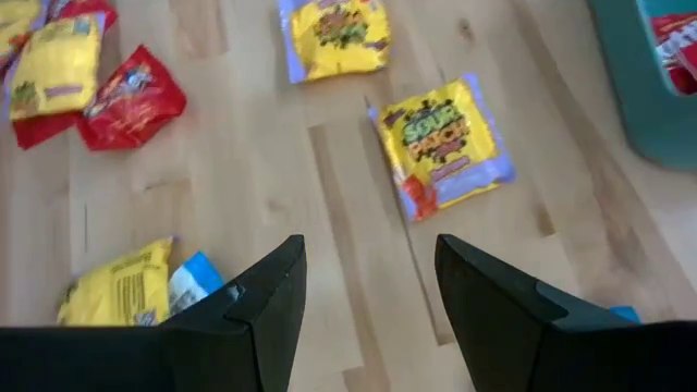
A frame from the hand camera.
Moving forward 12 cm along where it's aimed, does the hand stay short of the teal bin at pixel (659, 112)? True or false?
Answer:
False
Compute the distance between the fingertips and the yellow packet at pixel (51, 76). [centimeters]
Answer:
27.4
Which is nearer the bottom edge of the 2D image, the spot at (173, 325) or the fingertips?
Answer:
The spot at (173, 325)
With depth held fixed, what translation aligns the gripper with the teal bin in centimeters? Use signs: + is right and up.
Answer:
[15.4, 3.1]
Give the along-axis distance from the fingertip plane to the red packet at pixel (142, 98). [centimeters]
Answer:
16.0
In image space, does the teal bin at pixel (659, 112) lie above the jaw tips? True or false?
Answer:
True
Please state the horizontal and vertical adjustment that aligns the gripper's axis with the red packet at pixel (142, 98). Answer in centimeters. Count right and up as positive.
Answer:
[-15.6, 3.2]
